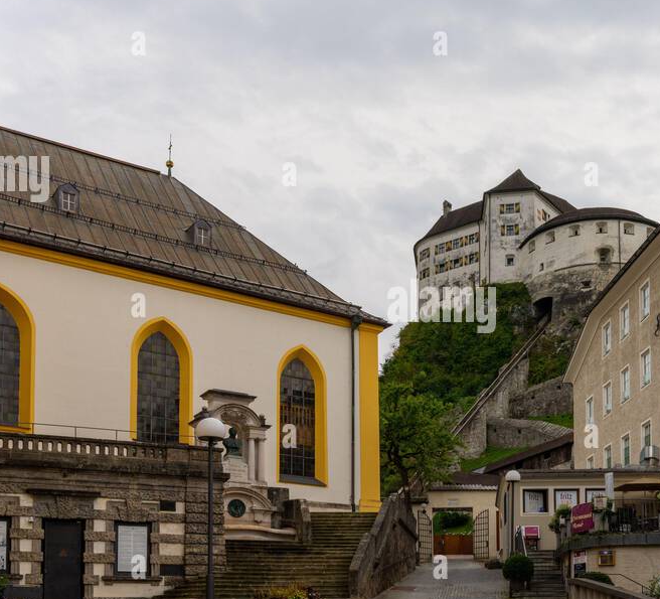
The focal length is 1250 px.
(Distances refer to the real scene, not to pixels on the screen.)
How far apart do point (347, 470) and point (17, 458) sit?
18.6 meters

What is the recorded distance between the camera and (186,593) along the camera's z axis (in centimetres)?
2935

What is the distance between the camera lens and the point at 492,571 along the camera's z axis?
154 feet

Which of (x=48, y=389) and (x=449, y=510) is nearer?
(x=48, y=389)

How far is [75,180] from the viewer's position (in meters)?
44.9

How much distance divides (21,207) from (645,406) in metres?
23.1

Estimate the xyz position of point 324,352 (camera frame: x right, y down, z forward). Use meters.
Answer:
(-0.19, 1.96, 46.13)

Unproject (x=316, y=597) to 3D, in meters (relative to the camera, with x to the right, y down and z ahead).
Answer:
(-0.29, 6.40, 26.87)

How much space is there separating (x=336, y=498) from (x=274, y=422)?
3667mm

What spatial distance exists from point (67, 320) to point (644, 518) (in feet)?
59.6

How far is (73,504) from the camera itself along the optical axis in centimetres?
2935

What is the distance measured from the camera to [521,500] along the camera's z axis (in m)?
48.8

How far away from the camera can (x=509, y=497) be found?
48040mm

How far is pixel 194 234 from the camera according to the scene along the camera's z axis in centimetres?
4575

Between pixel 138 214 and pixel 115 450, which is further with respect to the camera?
pixel 138 214

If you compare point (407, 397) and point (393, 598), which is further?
point (407, 397)

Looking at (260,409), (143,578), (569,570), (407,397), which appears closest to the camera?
(143,578)

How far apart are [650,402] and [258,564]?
1960cm

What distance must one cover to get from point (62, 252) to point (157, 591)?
43.0 feet

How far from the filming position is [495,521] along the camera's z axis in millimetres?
58459

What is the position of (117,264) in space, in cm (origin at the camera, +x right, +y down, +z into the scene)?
(-667, -109, 4043)

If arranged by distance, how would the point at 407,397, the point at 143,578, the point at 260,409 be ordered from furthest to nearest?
the point at 407,397, the point at 260,409, the point at 143,578

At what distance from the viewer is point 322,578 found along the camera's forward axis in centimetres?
3106
